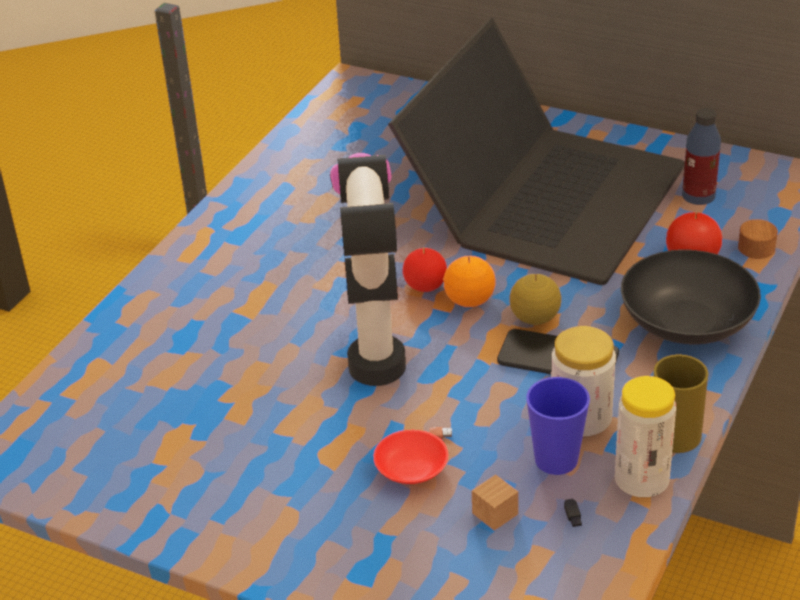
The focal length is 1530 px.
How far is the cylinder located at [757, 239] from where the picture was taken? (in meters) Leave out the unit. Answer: 2.25
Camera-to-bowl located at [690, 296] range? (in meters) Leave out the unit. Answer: 2.20
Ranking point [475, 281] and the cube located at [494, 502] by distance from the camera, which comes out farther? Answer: point [475, 281]
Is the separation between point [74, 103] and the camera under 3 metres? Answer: no
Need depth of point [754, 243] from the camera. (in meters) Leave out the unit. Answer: 2.26
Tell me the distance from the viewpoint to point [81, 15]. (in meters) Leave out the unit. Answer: 4.76
